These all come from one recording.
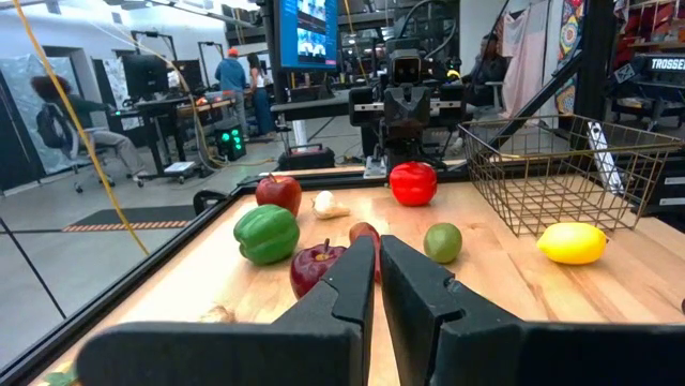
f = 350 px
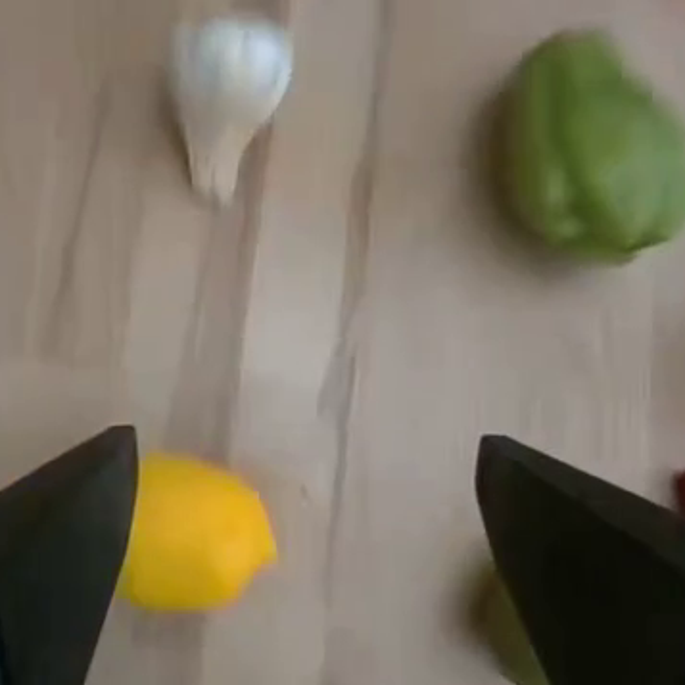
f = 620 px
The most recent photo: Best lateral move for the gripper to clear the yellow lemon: right.
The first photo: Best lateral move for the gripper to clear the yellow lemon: left.
